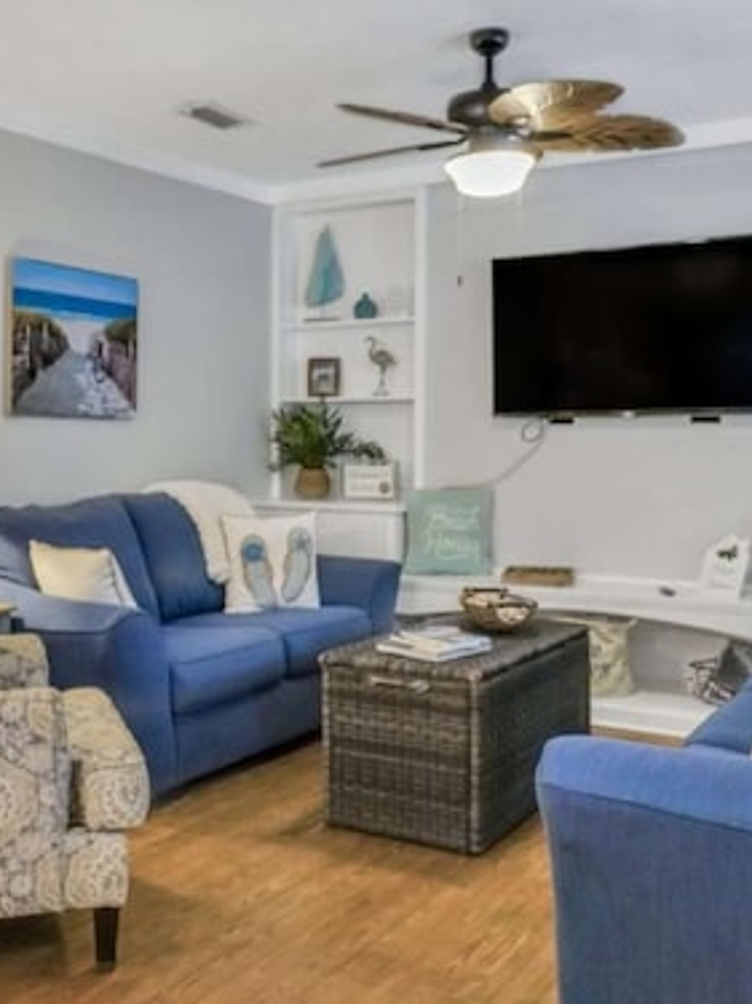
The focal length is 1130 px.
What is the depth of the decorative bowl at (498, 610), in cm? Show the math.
Opposite edges: (460, 609), (537, 611)
Actual span ≈ 24.7 cm
Span in pixels = √((537 - 460)² + (611 - 609)²) = 77 px
Distance from the camera = focal length · actual span / span in pixels = 1130 · 24.7 / 77 = 362.5 cm
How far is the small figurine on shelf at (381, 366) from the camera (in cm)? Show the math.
Opposite edges: (375, 336), (385, 395)
Actual span ≈ 30.2 cm
Span in pixels = √((385 - 375)² + (395 - 336)²) = 60 px
Distance from the camera = focal length · actual span / span in pixels = 1130 · 30.2 / 60 = 568.8 cm
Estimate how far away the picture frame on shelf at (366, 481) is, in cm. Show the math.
Opposite edges: (341, 481), (397, 481)
Actual span ≈ 27.7 cm
Span in pixels = 397 - 341 = 56 px
Distance from the camera = focal length · actual span / span in pixels = 1130 · 27.7 / 56 = 558.9 cm
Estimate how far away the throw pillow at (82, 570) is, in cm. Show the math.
Opposite edges: (28, 542), (136, 607)
Actual span ≈ 41.7 cm
Span in pixels = √((136 - 28)² + (607 - 542)²) = 126 px
Distance from the camera = focal length · actual span / span in pixels = 1130 · 41.7 / 126 = 374.0 cm
